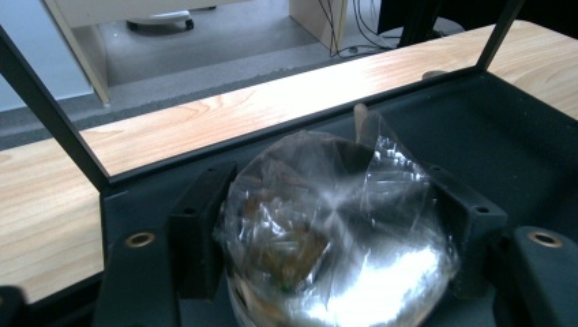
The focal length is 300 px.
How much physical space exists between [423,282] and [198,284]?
0.176ft

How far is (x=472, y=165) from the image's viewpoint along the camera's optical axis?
0.870ft

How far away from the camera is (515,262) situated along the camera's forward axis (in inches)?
2.41

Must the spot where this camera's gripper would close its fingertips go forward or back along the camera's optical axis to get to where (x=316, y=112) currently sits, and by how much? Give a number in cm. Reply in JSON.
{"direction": "forward", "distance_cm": 18.9}

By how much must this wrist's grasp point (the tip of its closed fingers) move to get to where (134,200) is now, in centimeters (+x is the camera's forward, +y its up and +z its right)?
(12.5, -2.2, -13.5)

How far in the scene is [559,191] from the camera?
24.6 centimetres

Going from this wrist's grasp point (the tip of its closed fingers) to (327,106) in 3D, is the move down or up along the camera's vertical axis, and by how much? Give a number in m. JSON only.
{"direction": "up", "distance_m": 0.072}

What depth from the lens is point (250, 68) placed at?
161.9cm

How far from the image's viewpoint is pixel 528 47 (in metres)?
0.44

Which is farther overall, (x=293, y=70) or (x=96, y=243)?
(x=293, y=70)

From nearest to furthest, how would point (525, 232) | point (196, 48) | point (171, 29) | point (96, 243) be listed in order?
point (525, 232)
point (96, 243)
point (196, 48)
point (171, 29)

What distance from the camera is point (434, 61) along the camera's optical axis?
1.334ft

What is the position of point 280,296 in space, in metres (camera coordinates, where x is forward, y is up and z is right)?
(0.065, -0.029, -0.002)

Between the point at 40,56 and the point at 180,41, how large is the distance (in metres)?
0.82

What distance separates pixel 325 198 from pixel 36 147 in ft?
1.12

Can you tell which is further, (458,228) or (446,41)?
(446,41)

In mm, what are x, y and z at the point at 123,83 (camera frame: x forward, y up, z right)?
(1501, 410, -846)

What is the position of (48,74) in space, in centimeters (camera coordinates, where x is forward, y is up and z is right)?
(120.7, 36.9, -99.0)

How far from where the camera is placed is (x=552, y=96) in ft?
1.16

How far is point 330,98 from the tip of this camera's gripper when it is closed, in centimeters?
24.9

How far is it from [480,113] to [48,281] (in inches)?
15.99

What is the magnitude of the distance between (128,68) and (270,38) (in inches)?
33.50

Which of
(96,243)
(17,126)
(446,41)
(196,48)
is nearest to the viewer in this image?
(96,243)

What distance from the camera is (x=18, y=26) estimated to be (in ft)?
3.48

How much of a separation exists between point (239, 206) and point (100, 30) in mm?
2397

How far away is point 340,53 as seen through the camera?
5.481 ft
